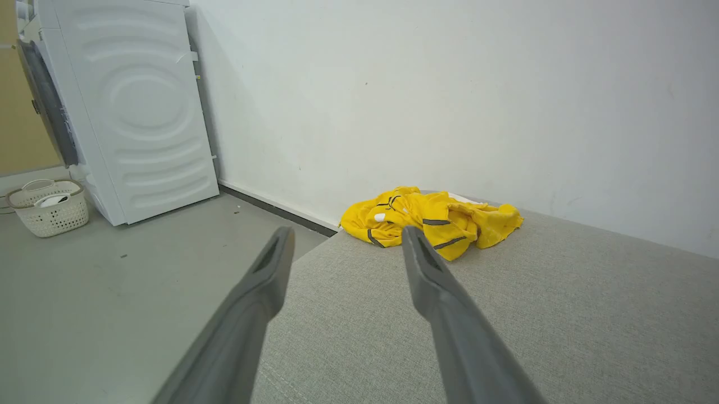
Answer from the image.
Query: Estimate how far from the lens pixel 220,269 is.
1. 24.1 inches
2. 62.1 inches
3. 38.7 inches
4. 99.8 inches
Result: 3
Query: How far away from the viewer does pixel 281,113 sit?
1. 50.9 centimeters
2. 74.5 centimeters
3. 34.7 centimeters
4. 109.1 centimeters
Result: 4
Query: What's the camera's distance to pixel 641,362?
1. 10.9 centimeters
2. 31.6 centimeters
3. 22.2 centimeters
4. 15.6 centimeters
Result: 3
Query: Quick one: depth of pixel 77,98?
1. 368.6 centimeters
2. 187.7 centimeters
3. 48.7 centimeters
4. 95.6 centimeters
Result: 4
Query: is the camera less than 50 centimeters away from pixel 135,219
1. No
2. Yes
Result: 1
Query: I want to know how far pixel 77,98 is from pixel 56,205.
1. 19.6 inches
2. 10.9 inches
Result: 1
